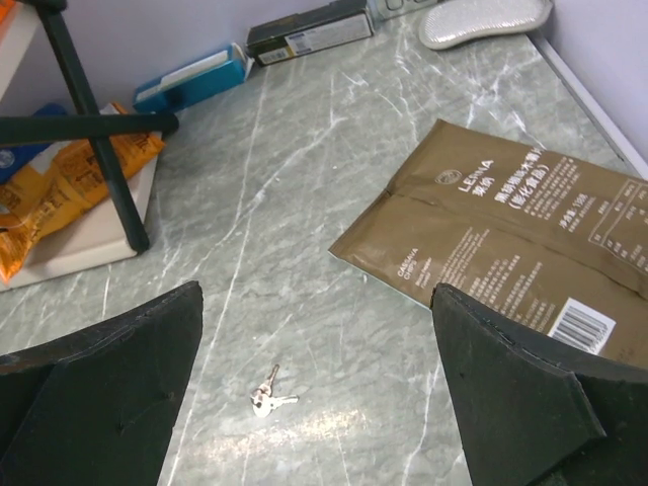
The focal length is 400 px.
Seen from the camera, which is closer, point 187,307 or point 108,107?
point 187,307

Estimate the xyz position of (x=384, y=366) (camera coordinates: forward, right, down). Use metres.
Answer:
(0.353, 0.047, 0.111)

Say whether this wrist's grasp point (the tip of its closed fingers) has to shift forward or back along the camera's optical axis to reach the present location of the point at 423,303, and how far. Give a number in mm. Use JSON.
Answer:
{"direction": "forward", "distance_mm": 202}

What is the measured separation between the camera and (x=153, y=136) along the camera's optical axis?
1.864ft

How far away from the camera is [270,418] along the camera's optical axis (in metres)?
0.37

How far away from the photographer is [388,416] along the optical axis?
0.33 metres

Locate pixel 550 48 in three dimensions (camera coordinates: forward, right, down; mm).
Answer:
(461, 257, -226)

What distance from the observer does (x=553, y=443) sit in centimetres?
6.8

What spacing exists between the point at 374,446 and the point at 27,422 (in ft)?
1.01

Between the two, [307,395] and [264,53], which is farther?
[264,53]

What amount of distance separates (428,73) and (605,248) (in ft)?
1.00

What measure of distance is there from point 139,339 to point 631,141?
1.590 feet

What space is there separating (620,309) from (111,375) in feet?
1.05

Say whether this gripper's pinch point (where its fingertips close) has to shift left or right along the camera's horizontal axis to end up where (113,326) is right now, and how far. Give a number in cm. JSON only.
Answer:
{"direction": "left", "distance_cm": 4.9}

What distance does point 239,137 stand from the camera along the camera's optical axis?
0.57m

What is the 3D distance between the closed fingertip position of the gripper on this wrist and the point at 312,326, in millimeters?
255

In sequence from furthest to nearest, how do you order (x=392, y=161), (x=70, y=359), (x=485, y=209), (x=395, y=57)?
(x=395, y=57)
(x=392, y=161)
(x=485, y=209)
(x=70, y=359)

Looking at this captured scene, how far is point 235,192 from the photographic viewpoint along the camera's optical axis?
1.705 ft

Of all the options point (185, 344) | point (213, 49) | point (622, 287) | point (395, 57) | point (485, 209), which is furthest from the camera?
point (213, 49)

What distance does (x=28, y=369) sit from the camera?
6.8 cm

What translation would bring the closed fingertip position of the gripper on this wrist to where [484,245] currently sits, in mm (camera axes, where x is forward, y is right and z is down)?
(185, 134, -15)

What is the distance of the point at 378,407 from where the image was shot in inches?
13.34

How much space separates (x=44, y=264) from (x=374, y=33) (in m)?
0.57

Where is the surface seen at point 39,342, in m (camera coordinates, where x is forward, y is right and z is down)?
(0.516, -0.382, 0.134)

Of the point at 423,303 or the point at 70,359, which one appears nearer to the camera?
the point at 70,359

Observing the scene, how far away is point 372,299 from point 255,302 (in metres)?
0.13

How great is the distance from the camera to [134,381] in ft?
0.32
